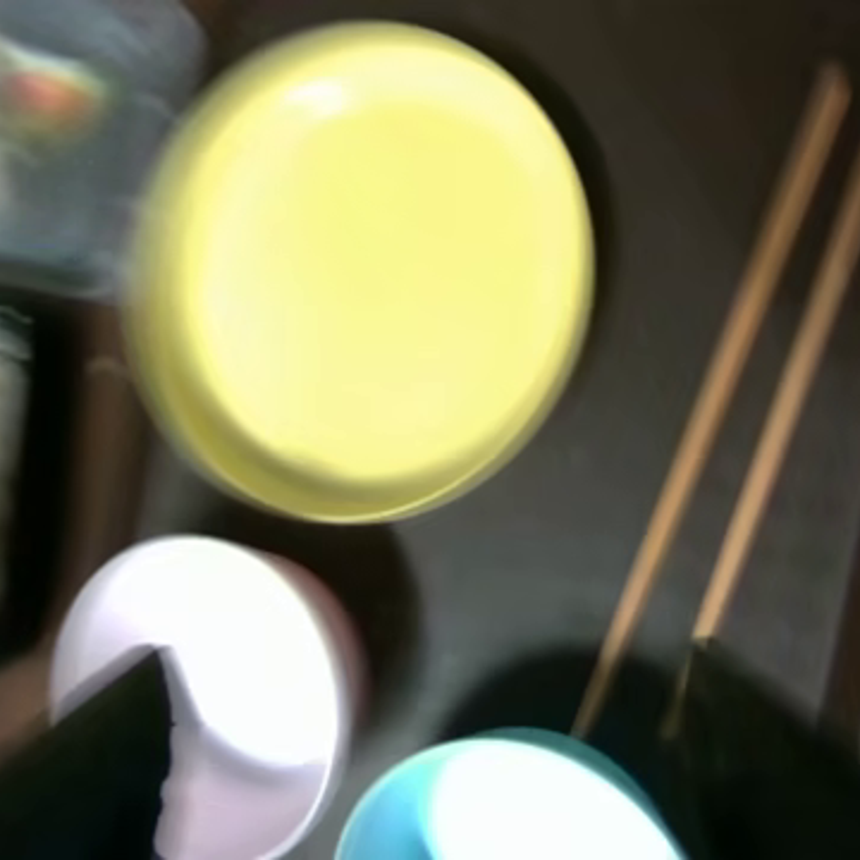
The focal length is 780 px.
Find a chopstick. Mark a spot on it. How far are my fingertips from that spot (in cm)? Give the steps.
Where the fingertips would meet: at (409, 711), depth ≈ 9.5 cm
Chopstick: at (830, 91), depth ≈ 25.0 cm
Ahead = object depth − fingertip depth = 25.0 − 9.5 = 15.5 cm
Right of the fingertips ≈ 13.6 cm
Down from the fingertips ≈ -14.3 cm
Total distance = √(ahead² + right² + down²) = √(15.5² + 13.6² + (-14.3)²) = 25.1 cm
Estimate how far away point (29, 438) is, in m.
0.341
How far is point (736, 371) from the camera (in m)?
0.256
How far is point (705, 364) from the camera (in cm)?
26.0
